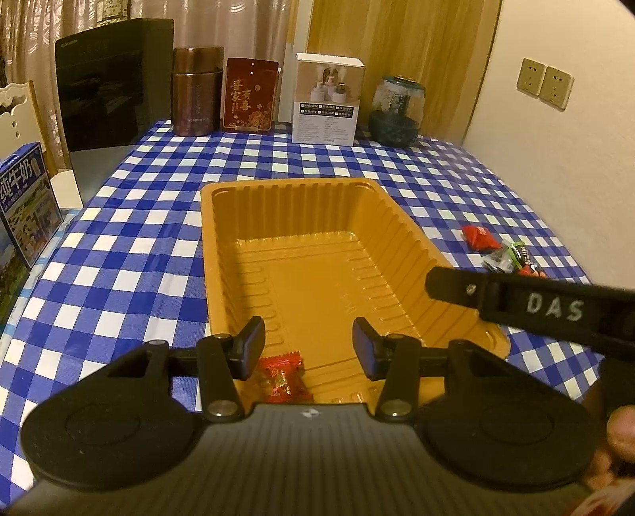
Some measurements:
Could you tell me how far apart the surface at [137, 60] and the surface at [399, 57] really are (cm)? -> 67.8cm
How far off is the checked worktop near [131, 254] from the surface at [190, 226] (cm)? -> 8.3cm
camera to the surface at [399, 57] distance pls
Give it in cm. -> 60.3cm
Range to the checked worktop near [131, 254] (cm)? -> 29.6cm
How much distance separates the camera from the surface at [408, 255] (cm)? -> 29.6cm
